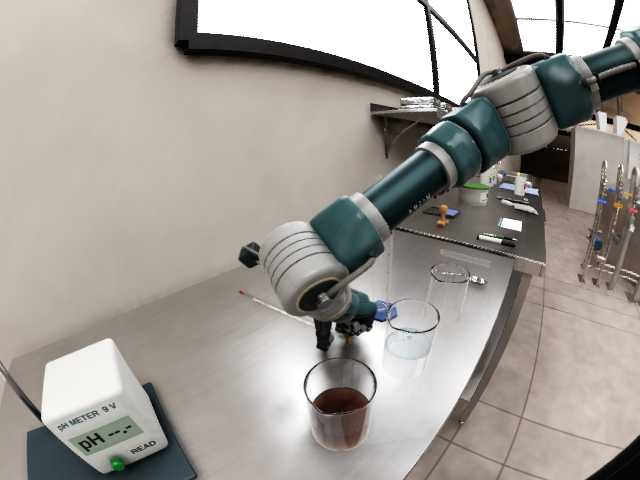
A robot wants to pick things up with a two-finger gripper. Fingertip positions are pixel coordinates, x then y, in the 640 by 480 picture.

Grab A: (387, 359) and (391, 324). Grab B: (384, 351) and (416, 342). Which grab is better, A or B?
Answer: A

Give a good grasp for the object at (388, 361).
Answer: [[378, 336], [436, 349]]

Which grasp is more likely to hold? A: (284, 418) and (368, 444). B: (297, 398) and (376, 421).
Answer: B

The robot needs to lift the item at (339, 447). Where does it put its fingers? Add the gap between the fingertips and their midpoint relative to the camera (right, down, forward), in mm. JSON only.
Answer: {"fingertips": [[302, 422], [379, 420]], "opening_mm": 90, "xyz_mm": [24, 212, 253]}

